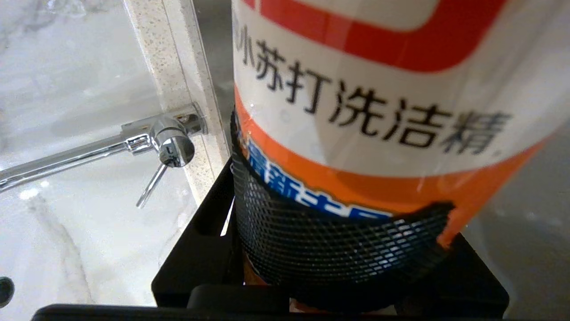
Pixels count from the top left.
Question: Identify the one closer to the camera: point column 97, row 290 or point column 63, row 236.
Options: point column 63, row 236 | point column 97, row 290
Answer: point column 63, row 236

Question: How far does the camera sit from point column 139, row 287?
Options: 0.93 meters | 0.59 meters | 2.38 meters | 1.49 meters
Answer: 0.59 meters

Question: If I drew a straight line from point column 110, row 265 to point column 62, row 227, how long would it be?
Options: 0.25 meters | 0.12 meters
Answer: 0.12 meters

Question: distance from camera to point column 110, row 265?
Options: 0.53 meters | 0.30 meters
Answer: 0.53 meters

